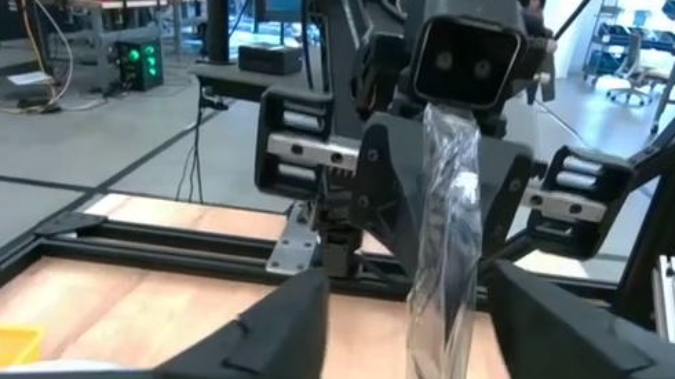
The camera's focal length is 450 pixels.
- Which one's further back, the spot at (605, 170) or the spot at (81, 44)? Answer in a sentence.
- The spot at (81, 44) is more distant.
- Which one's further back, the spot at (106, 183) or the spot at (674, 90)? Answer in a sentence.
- The spot at (674, 90) is more distant.
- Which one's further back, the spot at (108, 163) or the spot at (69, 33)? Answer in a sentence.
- The spot at (69, 33) is more distant.
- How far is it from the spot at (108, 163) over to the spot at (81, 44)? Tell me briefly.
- Approximately 2.00 m.
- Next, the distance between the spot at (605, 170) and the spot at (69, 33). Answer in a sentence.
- I get 4.90 m.
